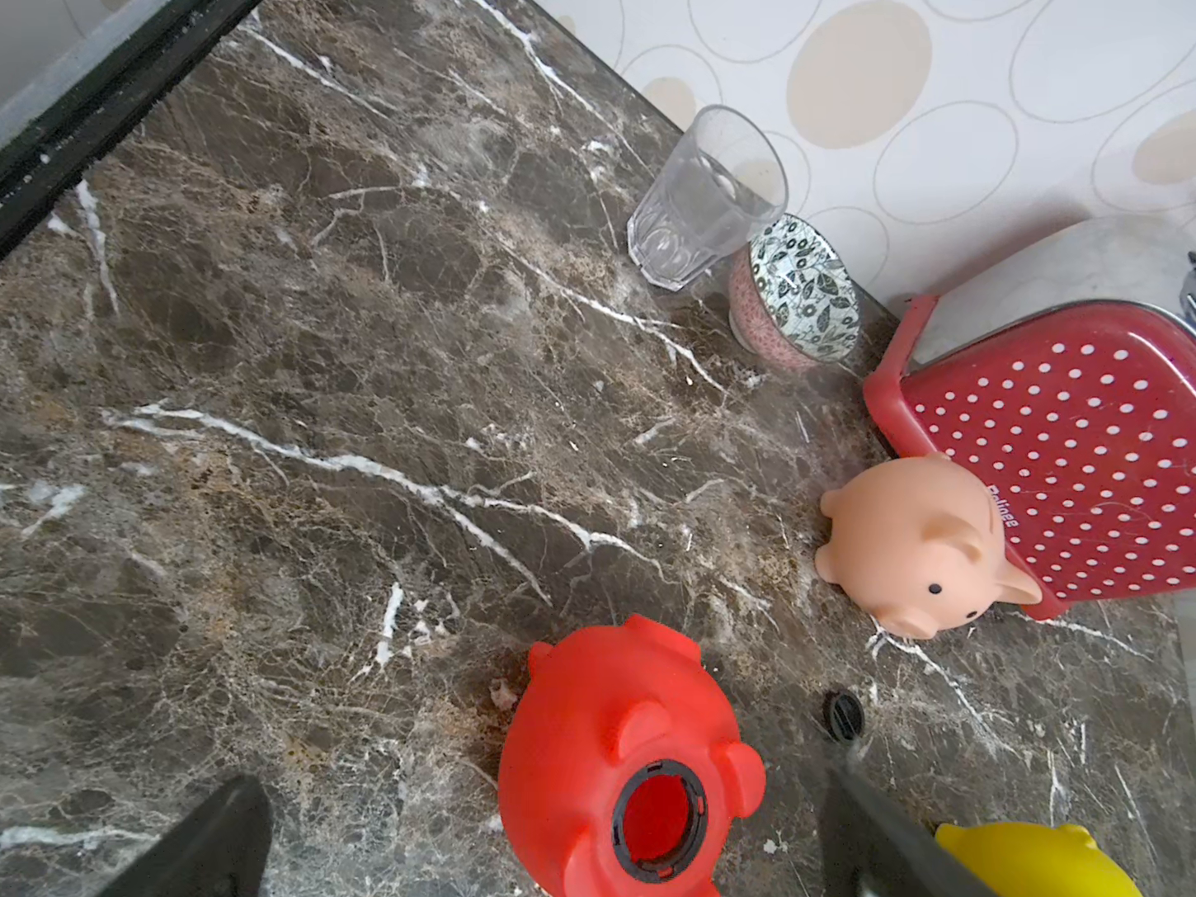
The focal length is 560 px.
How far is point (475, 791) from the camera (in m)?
0.28
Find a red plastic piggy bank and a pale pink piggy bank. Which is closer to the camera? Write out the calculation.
Red plastic piggy bank: pixel (628, 765), depth ≈ 21.5 cm
Pale pink piggy bank: pixel (915, 551), depth ≈ 35.9 cm
Depths: 21.5 < 35.9
Answer: red plastic piggy bank
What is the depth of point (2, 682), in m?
0.22
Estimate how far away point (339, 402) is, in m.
0.30
